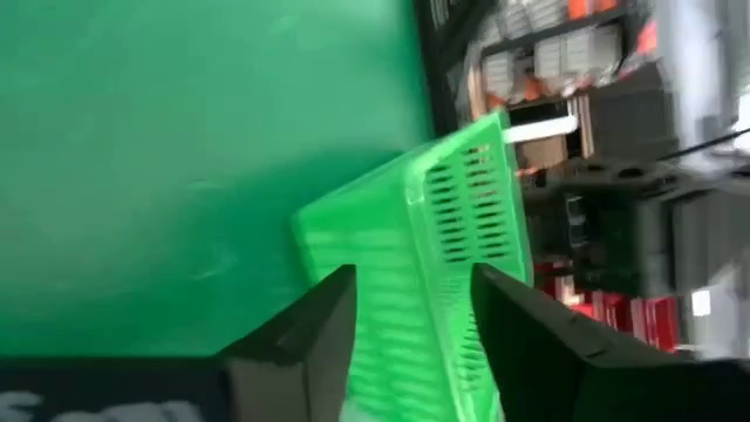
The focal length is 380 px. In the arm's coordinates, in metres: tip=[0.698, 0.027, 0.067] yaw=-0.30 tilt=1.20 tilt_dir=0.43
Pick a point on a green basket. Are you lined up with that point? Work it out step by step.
Green basket: pixel (415, 212)
Where the gripper would land if lowered straight down: (286, 286)
Offset right in the image ≈ -0.001 m
Offset up in the image ≈ 0.018 m
Image right, in the arm's axes = (cos(yaw), sin(yaw)) = (cos(-0.30), sin(-0.30)) = (0.955, -0.296)
Image up, in the arm's axes = (-sin(yaw), cos(yaw)) = (0.296, 0.955)
Move = offset right * image right + offset up * image up = -0.001 * (0.955, -0.296) + 0.018 * (0.296, 0.955) = (0.004, 0.017) m
Goal = tip + move = (0.698, 0.027) + (0.004, 0.017) = (0.702, 0.044) m
Length of the move = sqrt(0.004^2 + 0.017^2) = 0.017 m
Lined up (within 0.02 m)? 0.017 < 0.02, so yes
